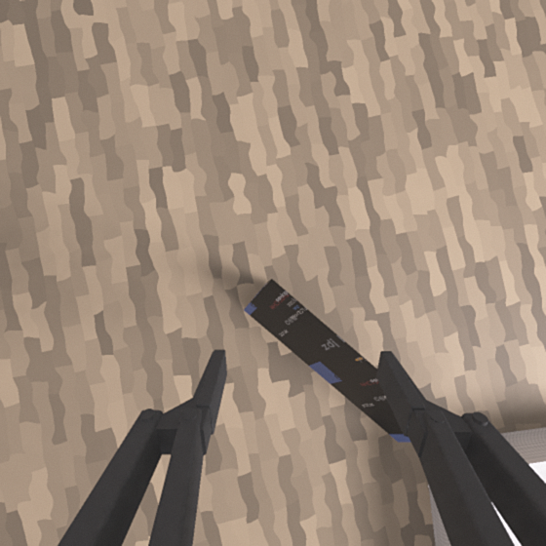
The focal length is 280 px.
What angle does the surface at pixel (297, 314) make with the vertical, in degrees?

32

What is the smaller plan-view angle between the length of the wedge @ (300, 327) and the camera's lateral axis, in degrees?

40

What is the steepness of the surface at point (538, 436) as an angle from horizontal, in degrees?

90

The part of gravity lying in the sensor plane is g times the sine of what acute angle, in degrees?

5

